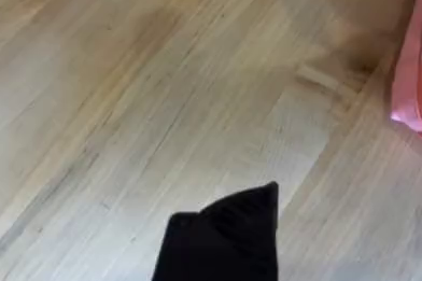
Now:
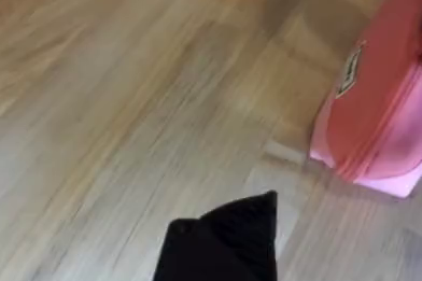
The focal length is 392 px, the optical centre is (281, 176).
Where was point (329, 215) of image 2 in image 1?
[357, 142]
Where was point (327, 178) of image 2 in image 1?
[358, 105]
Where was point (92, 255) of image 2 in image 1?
[122, 160]
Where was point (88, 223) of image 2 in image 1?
[119, 129]
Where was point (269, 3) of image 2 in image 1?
out of view
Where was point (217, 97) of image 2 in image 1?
[252, 15]
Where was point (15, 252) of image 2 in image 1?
[49, 150]
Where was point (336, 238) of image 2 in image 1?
[362, 164]
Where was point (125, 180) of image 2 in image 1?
[156, 91]
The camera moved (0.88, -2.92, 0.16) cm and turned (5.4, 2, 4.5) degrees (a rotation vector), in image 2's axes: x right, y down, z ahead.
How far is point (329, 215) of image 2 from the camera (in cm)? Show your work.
Match in image 1: (357, 142)
Lens distortion: small
With the camera's turn undone = (357, 142) rotated by (-5.4, -2, -4.5) degrees = (341, 174)
Parallax in y = 174 - 215 = -41 px
Pixels from centre = 174 - 176 = -2 px
Depth = (focal length · move down - pixels from centre · move ahead) / parallax = (392 · (-2.92) - (-2) · 0.16) / (-41) = (-1144.64 - (-0.32)) / (-41) = -1144.32 / (-41) = 27.9 cm
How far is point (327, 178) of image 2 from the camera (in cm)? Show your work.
Match in image 1: (358, 105)
Lens distortion: small
With the camera's turn undone = (358, 105) rotated by (-5.4, -2, -4.5) degrees = (339, 138)
Parallax in y = 138 - 178 = -40 px
Pixels from centre = 138 - 176 = -38 px
Depth = (focal length · move down - pixels from centre · move ahead) / parallax = (392 · (-2.92) - (-38) · 0.16) / (-40) = (-1144.64 - (-6.08)) / (-40) = -1138.56 / (-40) = 28.5 cm
